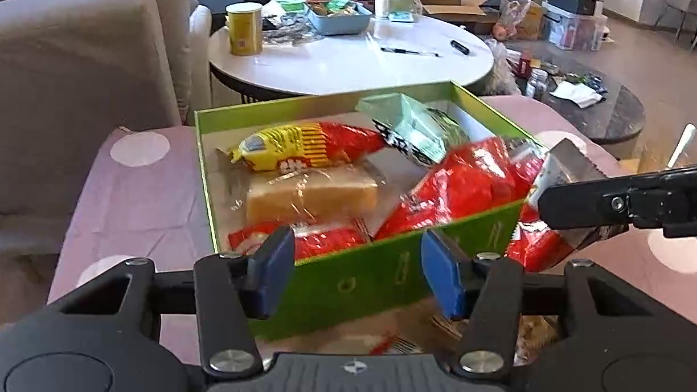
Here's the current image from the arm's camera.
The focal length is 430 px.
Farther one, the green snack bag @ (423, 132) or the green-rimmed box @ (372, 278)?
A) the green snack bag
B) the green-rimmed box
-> A
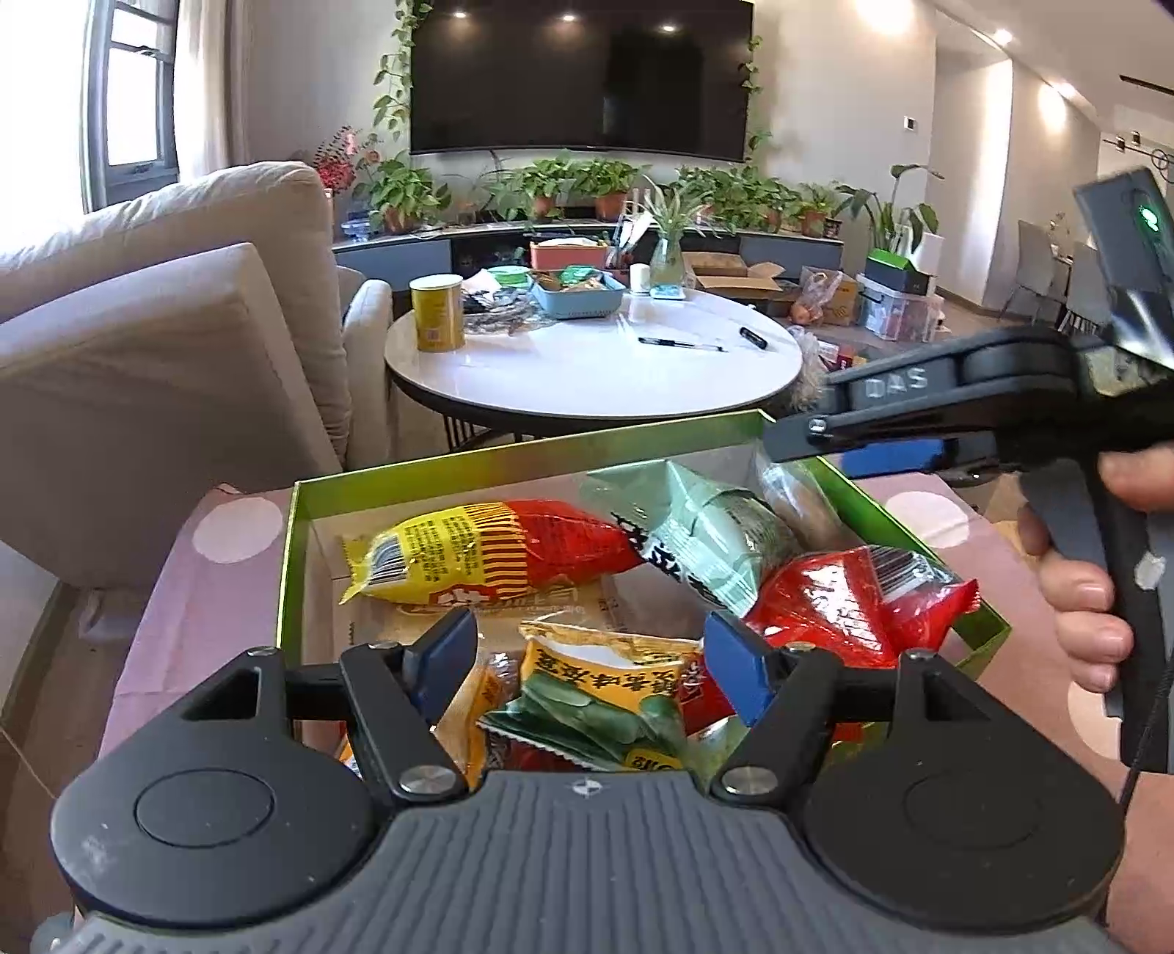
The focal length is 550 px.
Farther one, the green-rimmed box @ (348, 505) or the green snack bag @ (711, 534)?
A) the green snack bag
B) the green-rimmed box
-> B
